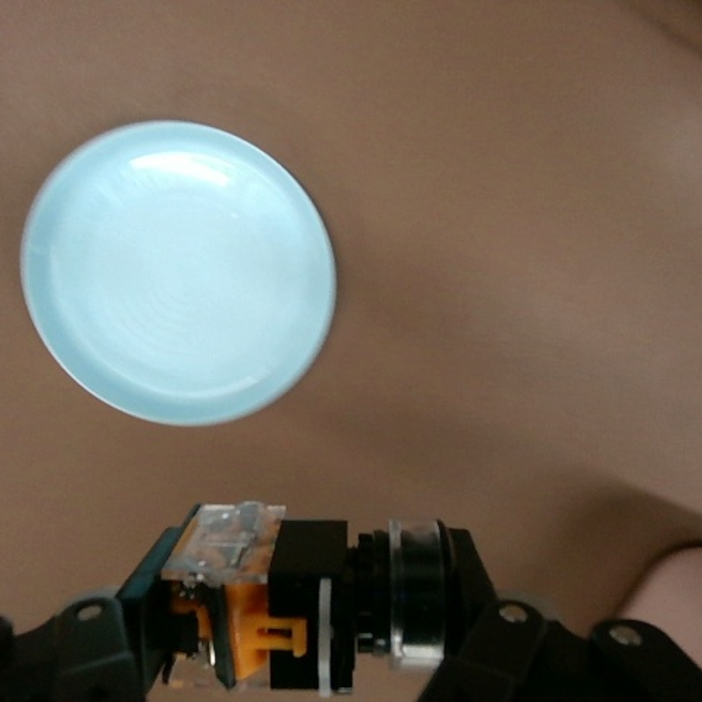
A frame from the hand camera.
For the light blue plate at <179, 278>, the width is 7.2 inches.
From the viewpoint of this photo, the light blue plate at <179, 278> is 13.8 inches away.
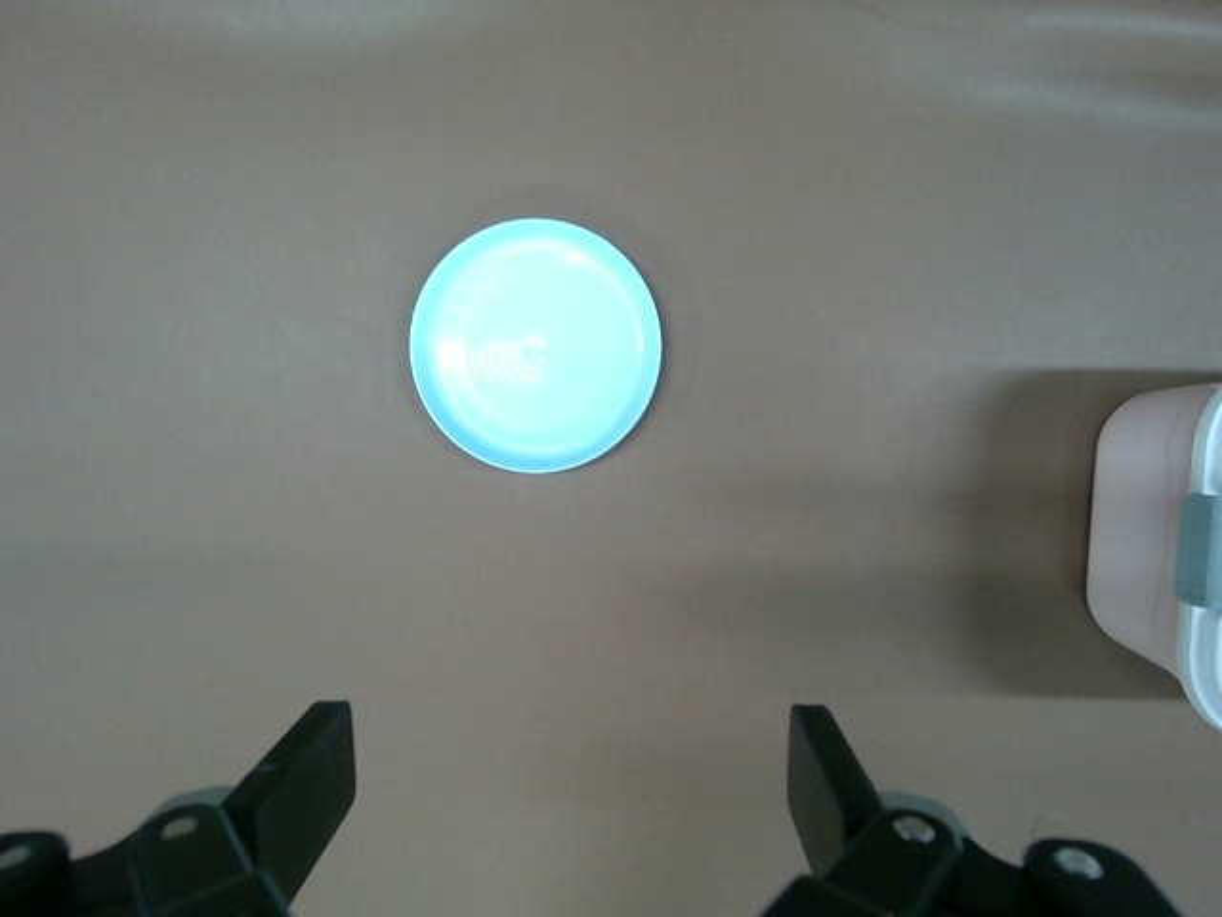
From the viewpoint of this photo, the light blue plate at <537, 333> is 21.7 inches away.
